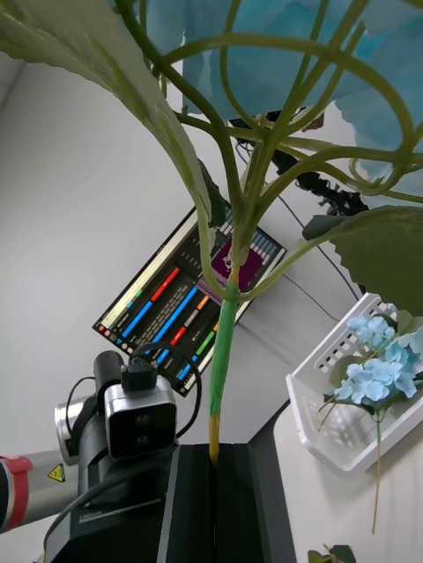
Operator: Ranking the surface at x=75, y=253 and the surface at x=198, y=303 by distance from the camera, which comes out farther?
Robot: surface at x=75, y=253
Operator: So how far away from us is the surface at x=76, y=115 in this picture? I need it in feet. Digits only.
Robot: 7.2
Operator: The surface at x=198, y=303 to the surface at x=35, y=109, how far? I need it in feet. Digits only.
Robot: 5.4
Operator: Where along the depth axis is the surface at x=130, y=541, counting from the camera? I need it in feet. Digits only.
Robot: 0.6
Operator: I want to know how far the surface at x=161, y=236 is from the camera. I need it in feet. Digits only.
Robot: 7.4
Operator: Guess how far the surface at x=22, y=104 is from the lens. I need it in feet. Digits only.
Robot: 7.2
